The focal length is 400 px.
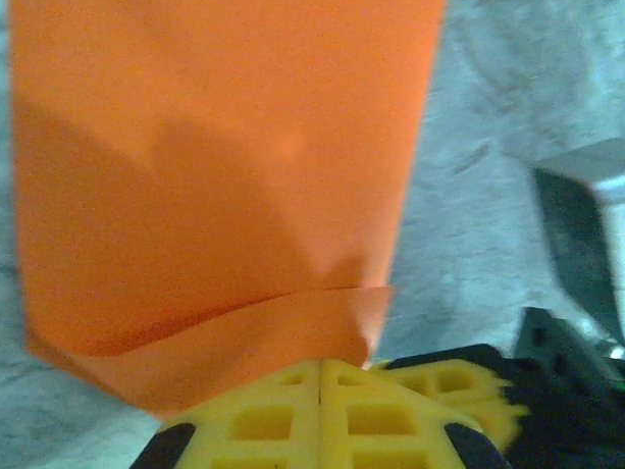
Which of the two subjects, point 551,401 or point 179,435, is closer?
point 179,435

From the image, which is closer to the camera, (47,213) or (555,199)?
(47,213)

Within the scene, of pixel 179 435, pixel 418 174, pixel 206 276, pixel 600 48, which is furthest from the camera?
pixel 600 48

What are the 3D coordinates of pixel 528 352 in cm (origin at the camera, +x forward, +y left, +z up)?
(13.9, -7.5, -4.1)

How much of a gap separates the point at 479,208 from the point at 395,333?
0.064 metres

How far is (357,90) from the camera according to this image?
105 millimetres

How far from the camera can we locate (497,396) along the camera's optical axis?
4.33 inches

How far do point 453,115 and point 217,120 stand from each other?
0.289ft

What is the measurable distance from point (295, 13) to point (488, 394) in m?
0.110

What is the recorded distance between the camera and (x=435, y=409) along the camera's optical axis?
2.67 inches

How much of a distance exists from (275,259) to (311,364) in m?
0.027

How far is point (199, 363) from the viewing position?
0.090m

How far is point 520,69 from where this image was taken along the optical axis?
158 mm

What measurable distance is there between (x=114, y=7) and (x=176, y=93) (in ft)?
0.054

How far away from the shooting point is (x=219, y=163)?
0.085 metres

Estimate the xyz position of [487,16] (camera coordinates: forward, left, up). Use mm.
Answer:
(134, -60, 74)

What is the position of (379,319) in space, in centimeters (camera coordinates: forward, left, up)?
(13.5, -2.3, -2.9)

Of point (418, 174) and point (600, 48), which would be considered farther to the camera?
point (600, 48)

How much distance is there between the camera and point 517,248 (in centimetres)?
20.2

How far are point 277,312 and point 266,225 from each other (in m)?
0.023

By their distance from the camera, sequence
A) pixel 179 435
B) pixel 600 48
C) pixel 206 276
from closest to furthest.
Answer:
pixel 179 435
pixel 206 276
pixel 600 48

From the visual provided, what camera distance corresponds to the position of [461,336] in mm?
187

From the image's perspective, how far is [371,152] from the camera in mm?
114
